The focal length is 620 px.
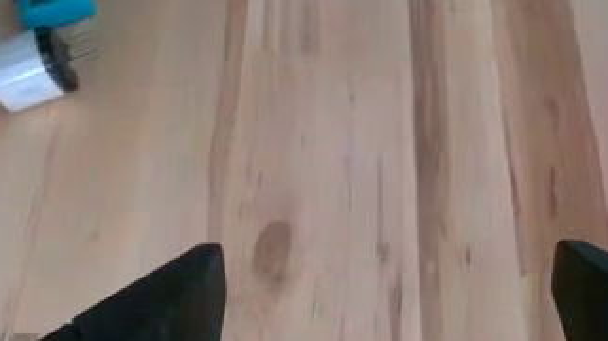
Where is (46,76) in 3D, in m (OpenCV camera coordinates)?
(-0.122, -0.045, 0.299)

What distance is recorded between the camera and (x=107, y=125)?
12.31 inches

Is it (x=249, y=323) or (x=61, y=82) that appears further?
(x=61, y=82)

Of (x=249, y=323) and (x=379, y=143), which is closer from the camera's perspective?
(x=249, y=323)

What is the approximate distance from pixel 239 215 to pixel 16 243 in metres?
0.103

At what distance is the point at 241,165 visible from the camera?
298 millimetres

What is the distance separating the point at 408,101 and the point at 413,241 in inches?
2.88

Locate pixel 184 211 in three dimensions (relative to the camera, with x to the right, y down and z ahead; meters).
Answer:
(-0.055, 0.019, 0.290)

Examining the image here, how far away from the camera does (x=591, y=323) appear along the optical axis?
91 mm

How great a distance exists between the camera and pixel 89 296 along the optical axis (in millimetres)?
277

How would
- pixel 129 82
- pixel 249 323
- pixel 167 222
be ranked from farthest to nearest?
pixel 129 82 → pixel 167 222 → pixel 249 323

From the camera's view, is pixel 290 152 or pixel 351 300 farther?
pixel 290 152

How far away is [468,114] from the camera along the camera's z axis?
0.300m

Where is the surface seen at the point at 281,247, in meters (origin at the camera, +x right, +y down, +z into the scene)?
(-0.010, 0.035, 0.279)

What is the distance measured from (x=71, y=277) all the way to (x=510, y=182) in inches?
8.08

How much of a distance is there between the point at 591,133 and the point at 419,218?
97mm

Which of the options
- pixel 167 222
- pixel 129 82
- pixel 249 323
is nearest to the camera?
pixel 249 323

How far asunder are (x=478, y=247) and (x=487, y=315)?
0.030m

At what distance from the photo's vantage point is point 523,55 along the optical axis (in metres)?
0.311

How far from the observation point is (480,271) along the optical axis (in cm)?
26.8

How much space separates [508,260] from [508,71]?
100 mm

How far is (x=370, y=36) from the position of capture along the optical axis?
32.3 cm

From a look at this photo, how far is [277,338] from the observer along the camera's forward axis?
26.3 centimetres
